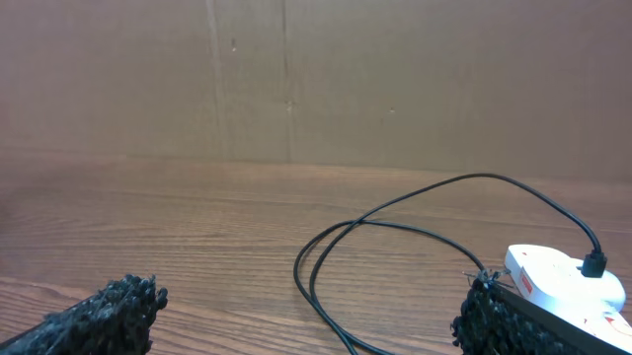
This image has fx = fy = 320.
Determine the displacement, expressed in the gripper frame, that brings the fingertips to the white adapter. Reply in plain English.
8.5 inches right, 4.9 inches down and 4.8 inches forward to reach the white adapter.
